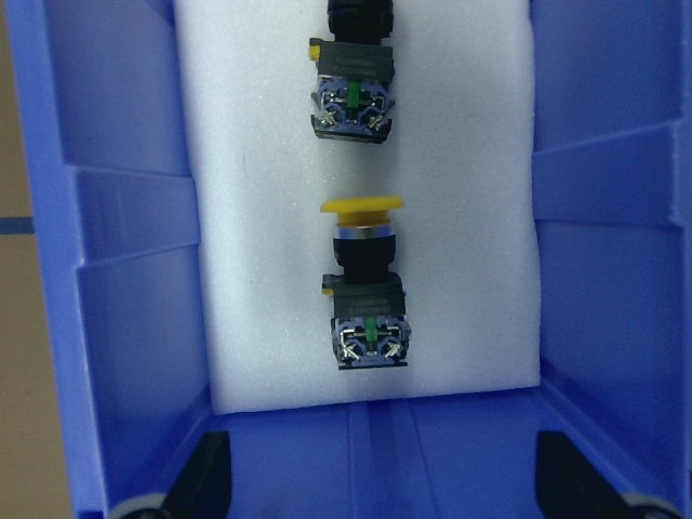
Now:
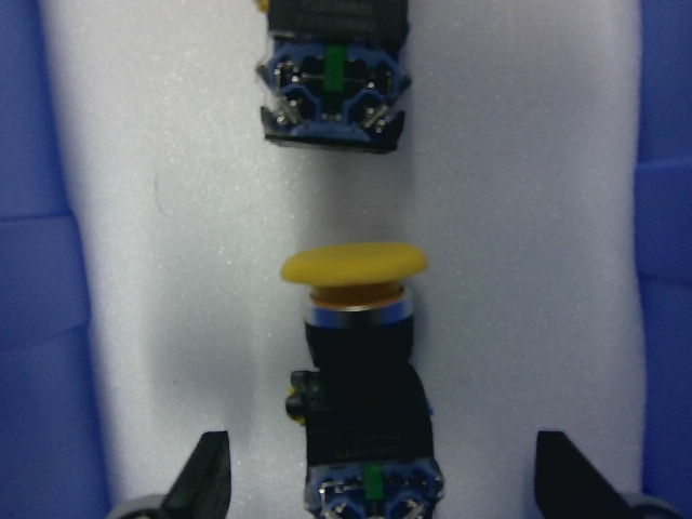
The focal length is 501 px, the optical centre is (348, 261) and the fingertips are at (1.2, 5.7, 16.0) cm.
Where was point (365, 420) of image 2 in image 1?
[367, 293]
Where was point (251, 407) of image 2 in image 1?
[297, 298]
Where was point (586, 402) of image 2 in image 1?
[503, 301]
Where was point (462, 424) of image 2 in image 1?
[427, 312]
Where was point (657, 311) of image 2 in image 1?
[545, 242]
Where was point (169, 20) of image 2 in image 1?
[254, 61]
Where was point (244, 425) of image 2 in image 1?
[293, 310]
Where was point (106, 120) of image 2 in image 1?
[215, 120]
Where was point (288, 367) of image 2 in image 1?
[321, 272]
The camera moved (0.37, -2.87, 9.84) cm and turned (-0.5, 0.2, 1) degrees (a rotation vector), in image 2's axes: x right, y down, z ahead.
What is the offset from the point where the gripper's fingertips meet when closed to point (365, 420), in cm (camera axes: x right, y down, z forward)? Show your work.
In image 1: (367, 293)
Lens distortion: small
Corrected for the turn = (367, 293) rotated by (0.5, -0.2, -1) degrees = (366, 288)
Shift in y = 288 - 420 = -132 px
Pixels from centre = 288 - 261 = 27 px
Depth = (focal length * move down - pixels from centre * move ahead) / shift = (501 * (-2.87) - 27 * 9.84) / (-132) = (-1437.87 - 265.68) / (-132) = -1703.55 / (-132) = 12.9 cm
Right of the camera = (x - centre x) * depth / focal length = (365 - 348) * 12.9 / 501 = 0.4 cm
Down from the camera = (y - centre y) * depth / focal length = (420 - 261) * 12.9 / 501 = 4.1 cm
From the fingertips = (right, down, depth) - fingertips = (0.4, 4.1, 12.9) - (1.2, 5.7, 16.0) = (-0.8, -1.6, -3.1) cm
Is that point where the fingertips would close? no
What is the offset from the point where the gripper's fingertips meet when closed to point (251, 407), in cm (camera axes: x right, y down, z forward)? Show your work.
In image 1: (297, 298)
Lens distortion: small
Corrected for the turn = (297, 298) rotated by (0.5, -0.2, -1) degrees = (296, 295)
Shift in y = 295 - 407 = -112 px
Pixels from centre = 295 - 261 = 34 px
Depth = (focal length * move down - pixels from centre * move ahead) / shift = (501 * (-2.87) - 34 * 9.84) / (-112) = (-1437.87 - 334.56) / (-112) = -1772.43 / (-112) = 15.8 cm
Right of the camera = (x - centre x) * depth / focal length = (251 - 348) * 15.8 / 501 = -3.1 cm
Down from the camera = (y - centre y) * depth / focal length = (407 - 261) * 15.8 / 501 = 4.6 cm
From the fingertips = (right, down, depth) - fingertips = (-3.1, 4.6, 15.8) - (1.2, 5.7, 16.0) = (-4.3, -1.1, -0.2) cm
Is that point where the fingertips would close? maybe
